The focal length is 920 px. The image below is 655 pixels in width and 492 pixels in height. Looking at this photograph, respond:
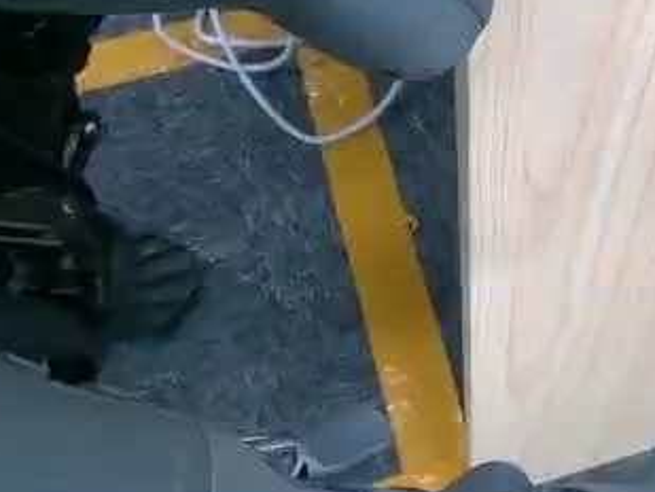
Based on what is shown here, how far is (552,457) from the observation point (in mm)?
650

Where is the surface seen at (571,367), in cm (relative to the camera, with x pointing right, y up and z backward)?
(13.3, -6.7, -48.8)

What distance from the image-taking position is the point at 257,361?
2.607ft

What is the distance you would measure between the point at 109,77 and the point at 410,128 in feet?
0.963

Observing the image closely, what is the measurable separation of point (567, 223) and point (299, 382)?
477mm

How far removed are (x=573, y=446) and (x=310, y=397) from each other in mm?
232

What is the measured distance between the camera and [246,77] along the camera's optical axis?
0.909 meters

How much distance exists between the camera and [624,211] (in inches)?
13.20

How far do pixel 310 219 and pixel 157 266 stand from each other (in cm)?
13.6

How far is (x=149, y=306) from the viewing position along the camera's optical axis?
79.9 centimetres

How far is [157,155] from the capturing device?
886 millimetres

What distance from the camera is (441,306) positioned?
0.795 m

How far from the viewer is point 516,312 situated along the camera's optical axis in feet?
1.320

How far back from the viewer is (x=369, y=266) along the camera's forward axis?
0.819 m

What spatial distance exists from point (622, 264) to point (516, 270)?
52 millimetres

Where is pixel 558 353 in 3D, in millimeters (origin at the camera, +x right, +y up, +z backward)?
(119, -55, -460)

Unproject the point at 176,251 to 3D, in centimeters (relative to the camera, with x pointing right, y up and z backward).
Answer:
(-12.4, -0.4, -82.2)

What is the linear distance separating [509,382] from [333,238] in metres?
0.370
